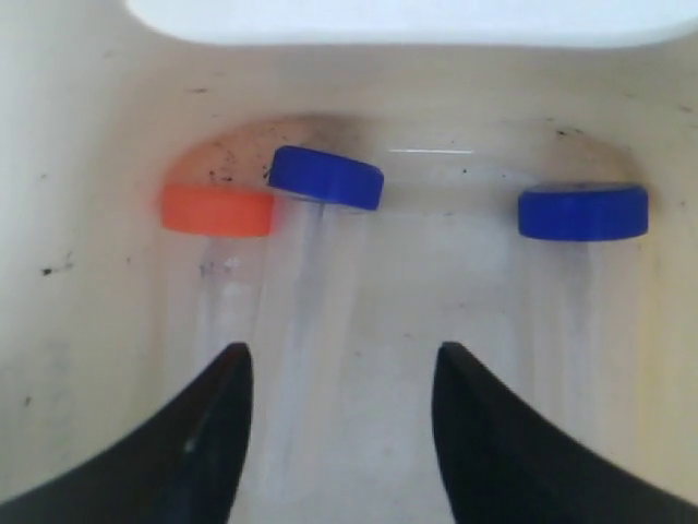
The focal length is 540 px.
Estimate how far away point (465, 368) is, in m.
0.10
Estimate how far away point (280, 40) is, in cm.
8.9
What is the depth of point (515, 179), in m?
0.17
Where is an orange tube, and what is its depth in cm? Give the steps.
Position in the image: (218, 210)
Endpoints: (159, 205), (274, 216)
Size in the image = sqrt((274 - 159)^2 + (216 - 205)^2) = 116 px
Physical size: about 3.5 cm
Depth = focal length * physical size / size in the image = 540 * 3.5 / 116 = 16.3 cm
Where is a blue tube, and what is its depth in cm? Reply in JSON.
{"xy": [327, 179], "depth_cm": 15.4}
